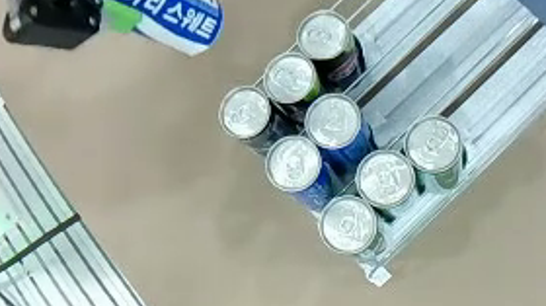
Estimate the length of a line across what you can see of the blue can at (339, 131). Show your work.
Actual size ≈ 4.7 cm
Endpoints: (319, 147), (362, 116)
Apparent size = √((362 - 319)² + (147 - 116)²) = 53 px
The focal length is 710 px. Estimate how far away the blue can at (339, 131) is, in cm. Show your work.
Distance = focal length · actual size / apparent size = 710 · 4.7 / 53 = 63.0 cm
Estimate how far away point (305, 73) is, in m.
0.666
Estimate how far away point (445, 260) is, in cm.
73.5
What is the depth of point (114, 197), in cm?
81.3
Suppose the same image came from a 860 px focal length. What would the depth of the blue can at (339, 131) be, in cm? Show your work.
Distance = focal length · actual size / apparent size = 860 · 4.7 / 53 = 76.3 cm
